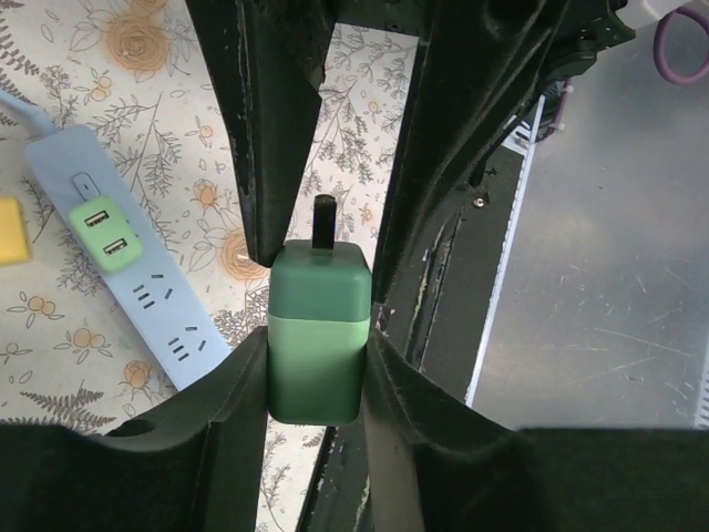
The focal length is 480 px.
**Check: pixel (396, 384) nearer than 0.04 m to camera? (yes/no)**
No

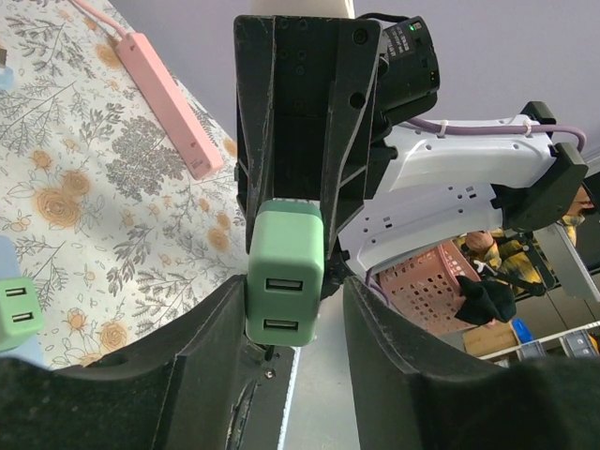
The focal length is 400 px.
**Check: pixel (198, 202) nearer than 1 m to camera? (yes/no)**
Yes

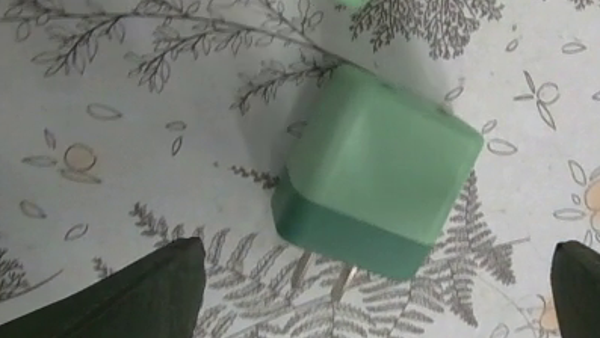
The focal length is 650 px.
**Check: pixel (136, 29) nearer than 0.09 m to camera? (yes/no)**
No

